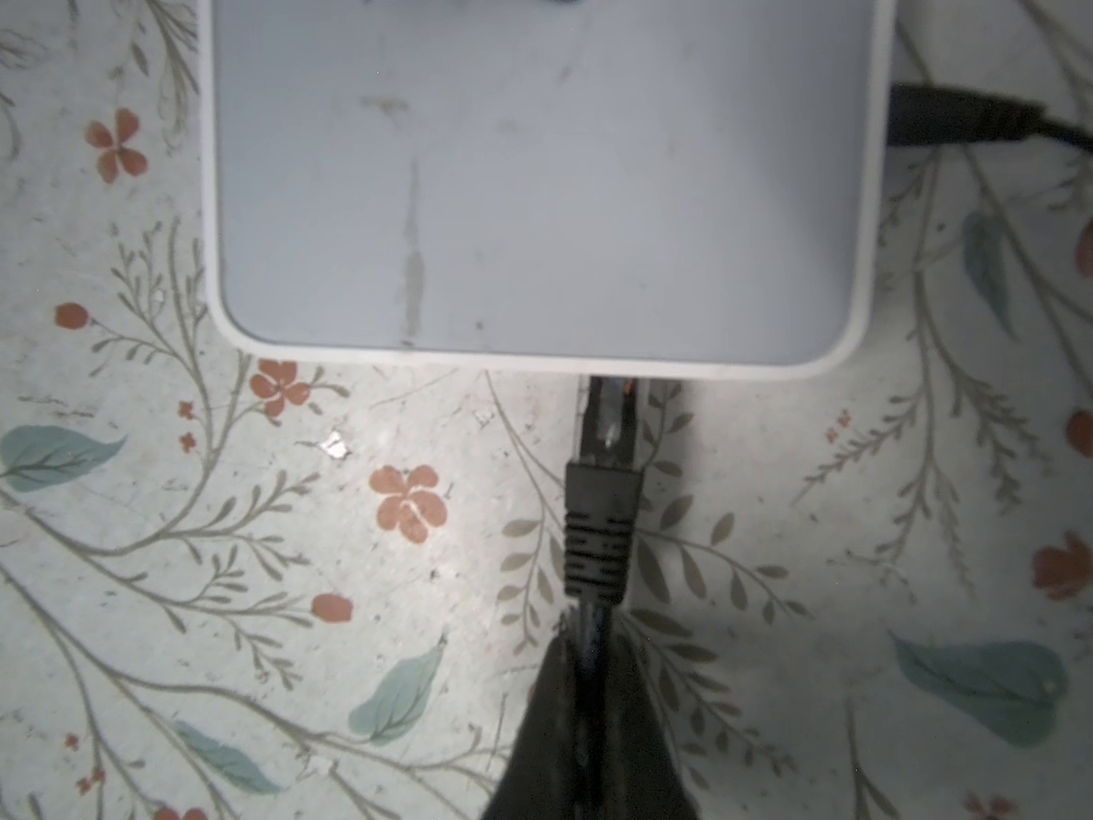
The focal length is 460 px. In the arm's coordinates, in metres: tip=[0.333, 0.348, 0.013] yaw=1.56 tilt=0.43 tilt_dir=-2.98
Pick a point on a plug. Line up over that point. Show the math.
Plug: pixel (602, 525)
Going straight down, the gripper lands at: (587, 655)
Gap right in the picture ≈ 0.005 m
Gap up in the picture ≈ 0.031 m
Picture right, in the arm's axes = (cos(yaw), sin(yaw)) = (cos(1.56), sin(1.56)) = (0.011, 1.000)
Picture up, in the arm's axes = (-sin(yaw), cos(yaw)) = (-1.000, 0.011)
Move = gap right × picture right + gap up × picture up = 0.005 × (0.011, 1.000) + 0.031 × (-1.000, 0.011) = (-0.031, 0.005) m
New position = tip + move = (0.333, 0.348) + (-0.031, 0.005) = (0.302, 0.353) m
Distance to move = √((-0.031)² + 0.005²) = 0.031 m
Already lined up (within 0.02 m)? 0.031 ≥ 0.02, so no
